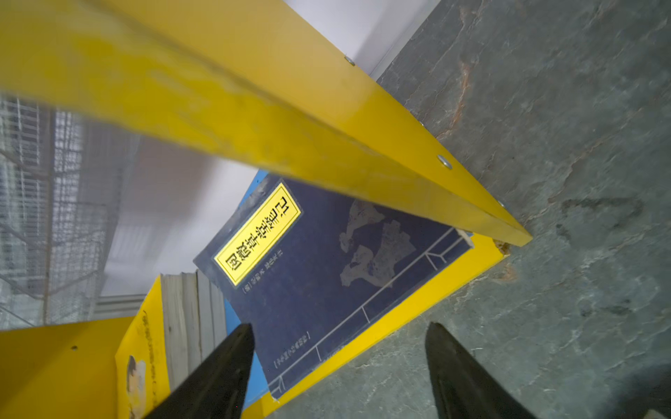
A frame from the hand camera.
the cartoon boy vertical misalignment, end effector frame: Down 22.8 cm
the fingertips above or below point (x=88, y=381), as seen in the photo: Above
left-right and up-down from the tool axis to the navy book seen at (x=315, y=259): Left 1.5 cm, then down 2.1 cm
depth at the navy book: 16.6 cm
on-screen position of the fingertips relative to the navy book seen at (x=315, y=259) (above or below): Below
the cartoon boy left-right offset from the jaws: Left 25.7 cm
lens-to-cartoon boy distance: 30.0 cm
